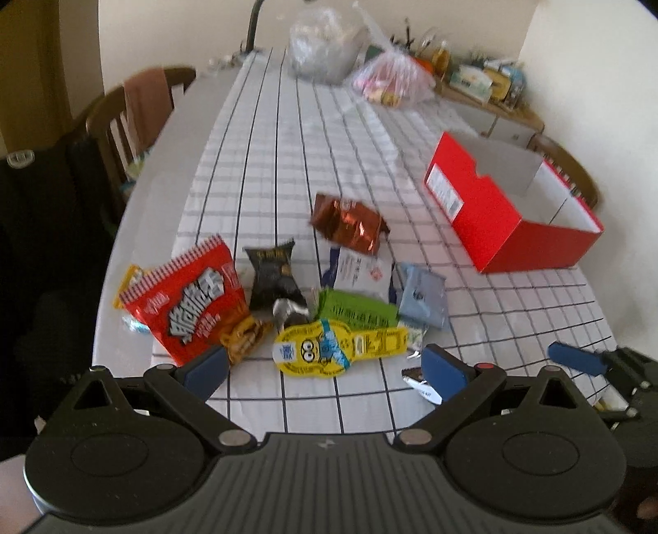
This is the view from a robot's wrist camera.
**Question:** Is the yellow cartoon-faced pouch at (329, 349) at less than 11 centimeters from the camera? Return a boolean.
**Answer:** false

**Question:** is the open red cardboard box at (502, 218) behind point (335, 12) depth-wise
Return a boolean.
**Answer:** false

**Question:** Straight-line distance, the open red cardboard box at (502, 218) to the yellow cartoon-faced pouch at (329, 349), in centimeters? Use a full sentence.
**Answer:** distance from the open red cardboard box at (502, 218) to the yellow cartoon-faced pouch at (329, 349) is roughly 26.0 centimeters

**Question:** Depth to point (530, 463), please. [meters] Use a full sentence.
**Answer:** From the viewpoint of this photo, point (530, 463) is 0.043 meters away.

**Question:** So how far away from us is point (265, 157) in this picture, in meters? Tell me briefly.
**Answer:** The range from the camera to point (265, 157) is 0.460 meters.

